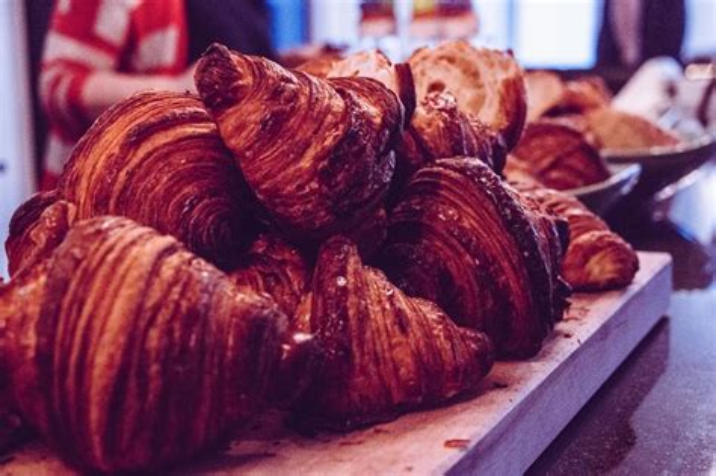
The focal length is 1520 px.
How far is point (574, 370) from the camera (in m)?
0.889
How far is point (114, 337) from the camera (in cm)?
66.8
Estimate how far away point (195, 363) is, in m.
0.680
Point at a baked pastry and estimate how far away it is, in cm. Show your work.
Location: (304, 139)
Edges: (201, 59), (382, 201)
Size in pixels = √((382 − 201)² + (201 − 59)²) = 230 px
Physical size ≈ 11.5 cm
Distance = focal length × physical size / size in pixels = 1520 × 11.5 / 230 = 76.0 cm
